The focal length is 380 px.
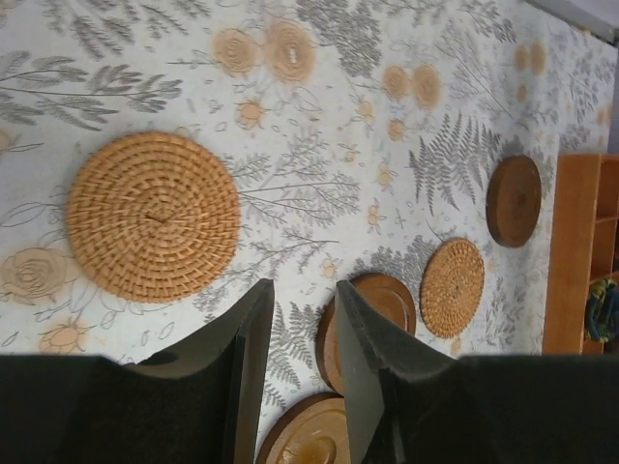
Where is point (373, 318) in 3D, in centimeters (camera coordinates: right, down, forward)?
(1.6, 2.2, 10.0)

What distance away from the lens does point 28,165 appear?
0.184 metres

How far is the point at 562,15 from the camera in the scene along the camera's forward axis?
47.5 centimetres

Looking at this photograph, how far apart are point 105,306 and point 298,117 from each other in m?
0.174

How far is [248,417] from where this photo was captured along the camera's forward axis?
0.092 metres

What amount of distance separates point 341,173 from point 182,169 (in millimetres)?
127

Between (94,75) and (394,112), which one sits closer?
(94,75)

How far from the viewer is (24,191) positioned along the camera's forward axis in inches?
7.25

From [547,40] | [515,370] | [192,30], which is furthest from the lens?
[547,40]

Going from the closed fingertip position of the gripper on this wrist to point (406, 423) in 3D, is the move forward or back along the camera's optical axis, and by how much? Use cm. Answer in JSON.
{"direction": "back", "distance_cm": 9.5}

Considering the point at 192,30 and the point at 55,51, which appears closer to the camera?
the point at 55,51

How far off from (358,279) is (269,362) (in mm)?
97

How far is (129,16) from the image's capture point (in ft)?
0.659

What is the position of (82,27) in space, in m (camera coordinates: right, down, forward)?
(-0.117, -0.107, 0.190)

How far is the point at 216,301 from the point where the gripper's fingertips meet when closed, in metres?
0.119

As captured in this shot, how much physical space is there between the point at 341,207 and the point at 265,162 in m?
0.076

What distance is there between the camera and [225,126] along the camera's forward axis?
23.9 centimetres

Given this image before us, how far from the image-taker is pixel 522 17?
42.2cm

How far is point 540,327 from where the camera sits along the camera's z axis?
1.779 feet

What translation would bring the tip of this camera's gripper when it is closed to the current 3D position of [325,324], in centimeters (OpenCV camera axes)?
(1.4, 5.0, 14.8)

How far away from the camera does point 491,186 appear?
1.378ft

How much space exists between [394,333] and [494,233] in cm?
39.1

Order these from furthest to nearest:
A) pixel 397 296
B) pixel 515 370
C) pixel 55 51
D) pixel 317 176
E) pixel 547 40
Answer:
pixel 547 40 → pixel 397 296 → pixel 317 176 → pixel 55 51 → pixel 515 370

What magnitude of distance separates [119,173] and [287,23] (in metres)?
0.152

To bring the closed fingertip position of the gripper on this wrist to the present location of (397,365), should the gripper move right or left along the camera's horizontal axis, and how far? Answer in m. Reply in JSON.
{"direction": "right", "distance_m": 0.019}

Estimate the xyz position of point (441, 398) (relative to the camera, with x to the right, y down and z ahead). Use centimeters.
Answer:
(1.4, 1.8, 4.1)
